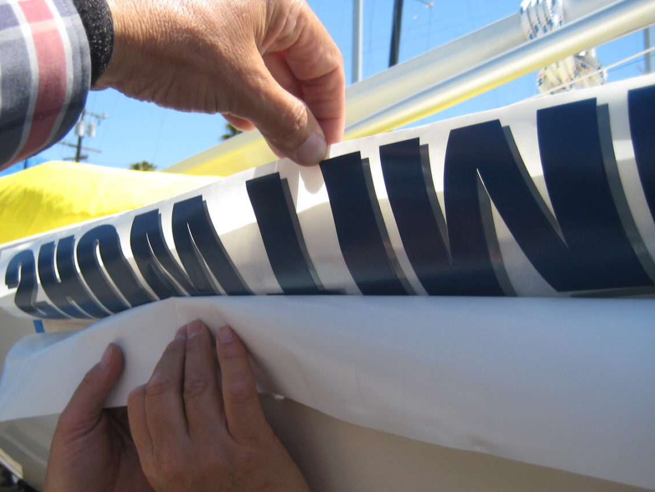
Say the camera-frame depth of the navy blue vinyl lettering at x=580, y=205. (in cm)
51.5 cm
